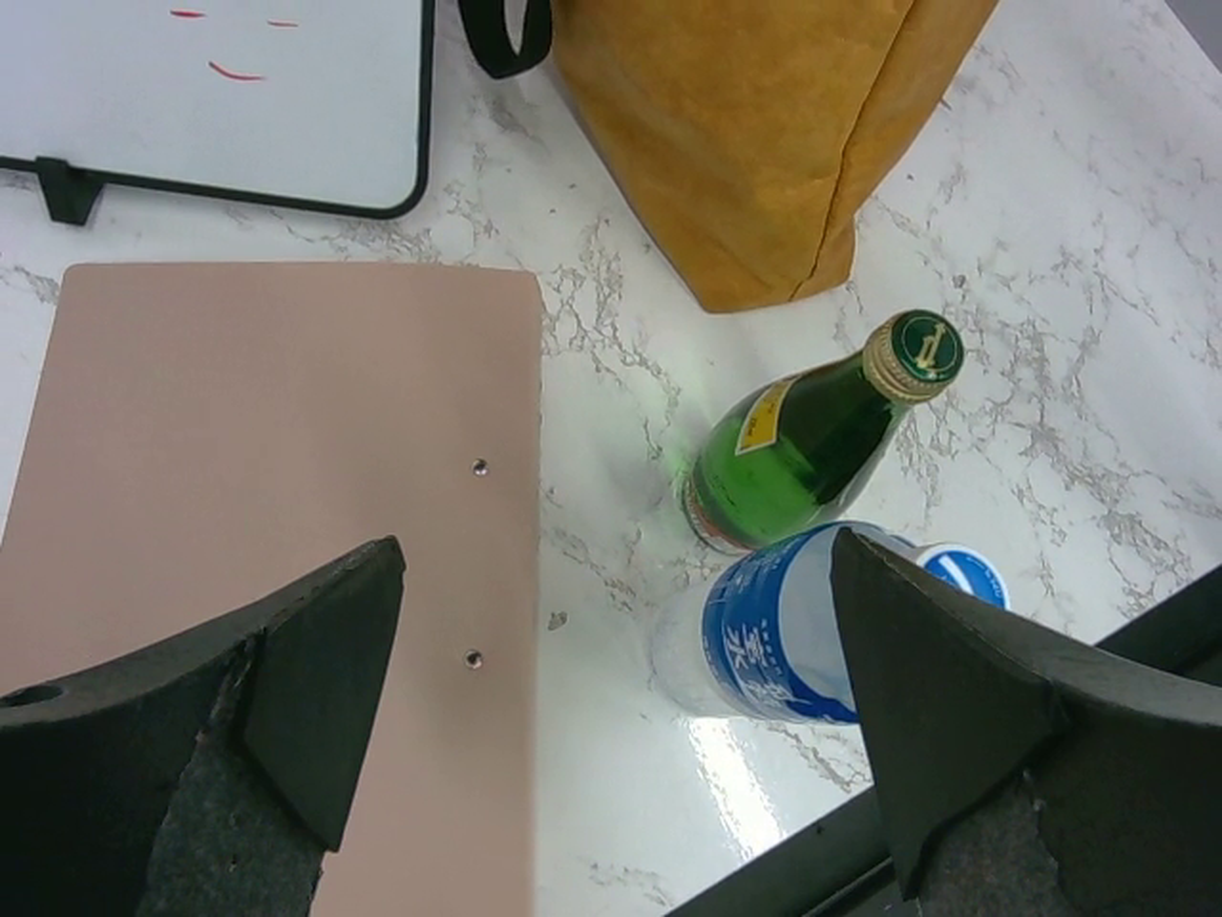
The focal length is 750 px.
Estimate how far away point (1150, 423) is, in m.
0.48
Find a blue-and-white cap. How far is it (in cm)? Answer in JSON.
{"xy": [957, 564], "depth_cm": 18.3}
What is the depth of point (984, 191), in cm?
51.4
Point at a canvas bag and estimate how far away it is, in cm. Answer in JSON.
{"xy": [749, 123], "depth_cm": 32.9}
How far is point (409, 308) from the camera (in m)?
0.38
